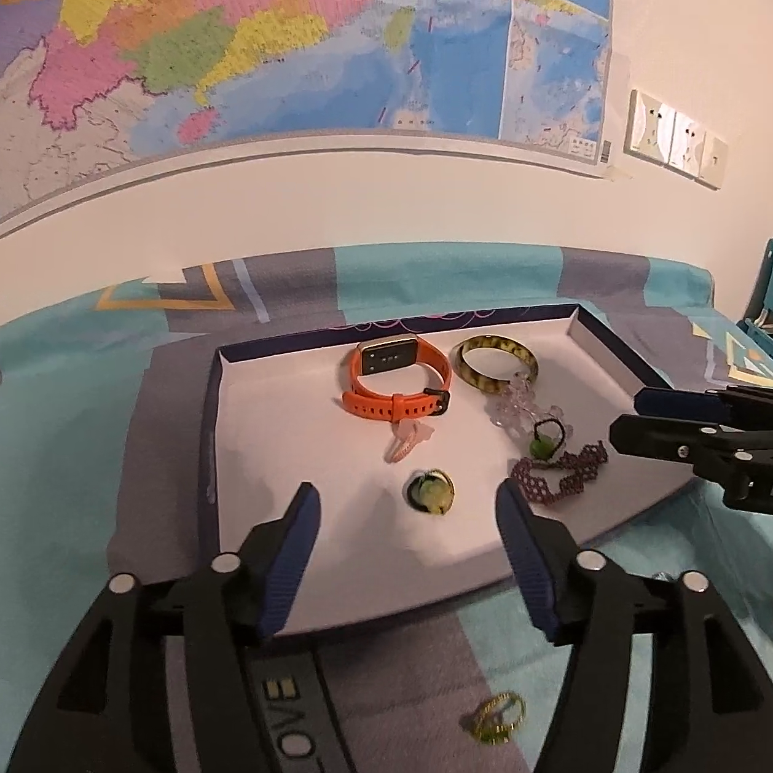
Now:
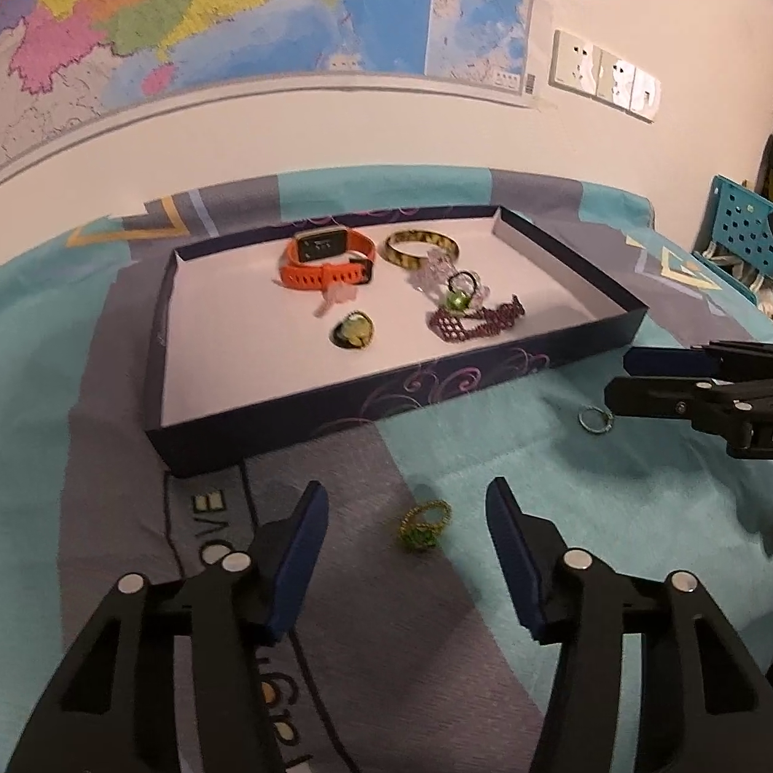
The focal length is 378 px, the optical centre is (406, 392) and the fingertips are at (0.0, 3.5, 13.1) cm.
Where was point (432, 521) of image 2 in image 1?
[508, 718]
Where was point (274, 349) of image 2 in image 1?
[341, 504]
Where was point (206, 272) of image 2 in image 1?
[256, 377]
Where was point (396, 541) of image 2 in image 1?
[471, 737]
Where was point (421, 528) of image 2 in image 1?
[497, 725]
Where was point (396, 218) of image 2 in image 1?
[469, 322]
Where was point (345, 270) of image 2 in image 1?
[419, 403]
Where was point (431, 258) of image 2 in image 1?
[511, 386]
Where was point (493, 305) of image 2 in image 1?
[576, 448]
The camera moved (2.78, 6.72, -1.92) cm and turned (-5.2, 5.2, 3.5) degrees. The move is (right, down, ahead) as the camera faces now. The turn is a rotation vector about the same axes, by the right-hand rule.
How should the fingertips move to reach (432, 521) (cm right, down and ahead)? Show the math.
In image 1: (508, 718)
Lens distortion: too large to triangulate
Depth by eye: about 14.1 cm
Right of the camera: about 1.0 cm
Down from the camera: about 5.1 cm
Offset = (right, down, depth) - fingertips = (1.0, 5.1, 14.1) - (0.0, 3.5, 13.1) = (1.0, 1.6, 1.0) cm
Between the fingers? maybe
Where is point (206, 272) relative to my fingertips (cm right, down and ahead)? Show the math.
In image 1: (256, 377)
Lens distortion: too large to triangulate
Depth by eye: about 25.0 cm
Right of the camera: about -15.3 cm
Down from the camera: about -9.1 cm
Offset = (right, down, depth) - fingertips = (-15.3, -9.1, 25.0) - (0.0, 3.5, 13.1) = (-15.3, -12.6, 11.9) cm
Between the fingers? no
